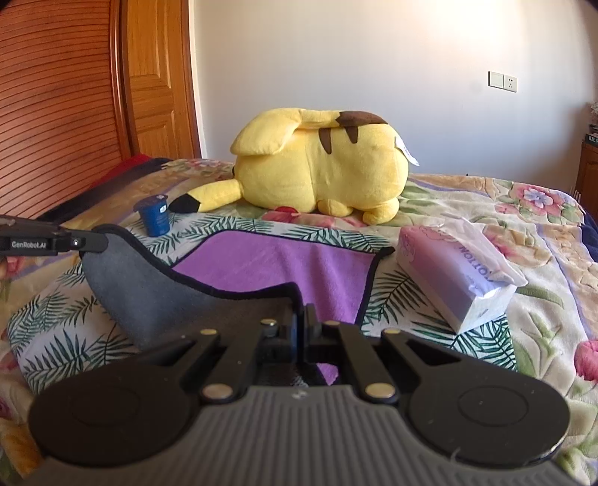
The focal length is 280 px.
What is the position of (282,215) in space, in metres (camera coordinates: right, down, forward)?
(-0.038, -0.062, 0.568)

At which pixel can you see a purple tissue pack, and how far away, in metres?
(455, 276), 0.257 metres

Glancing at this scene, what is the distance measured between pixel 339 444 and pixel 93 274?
0.890ft

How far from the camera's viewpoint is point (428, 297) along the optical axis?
0.306 metres

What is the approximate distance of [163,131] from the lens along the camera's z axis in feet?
4.933

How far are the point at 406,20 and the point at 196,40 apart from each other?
1383 millimetres

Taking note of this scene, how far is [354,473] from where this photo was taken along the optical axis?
0.109 ft

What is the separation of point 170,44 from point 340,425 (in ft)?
6.700

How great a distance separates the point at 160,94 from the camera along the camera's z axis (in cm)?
138.2

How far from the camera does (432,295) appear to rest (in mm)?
296

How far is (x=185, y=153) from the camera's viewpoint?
1723 mm

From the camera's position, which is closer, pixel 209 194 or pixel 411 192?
pixel 209 194

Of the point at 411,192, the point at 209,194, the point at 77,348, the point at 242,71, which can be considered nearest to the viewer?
the point at 77,348

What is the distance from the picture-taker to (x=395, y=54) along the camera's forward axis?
1.132 m

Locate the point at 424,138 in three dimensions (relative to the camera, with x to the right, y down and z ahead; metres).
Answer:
(0.664, -0.575, 1.314)

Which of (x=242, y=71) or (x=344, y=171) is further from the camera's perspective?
(x=242, y=71)

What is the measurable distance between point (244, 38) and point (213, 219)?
1.499 metres

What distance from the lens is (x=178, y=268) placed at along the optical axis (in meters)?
0.378
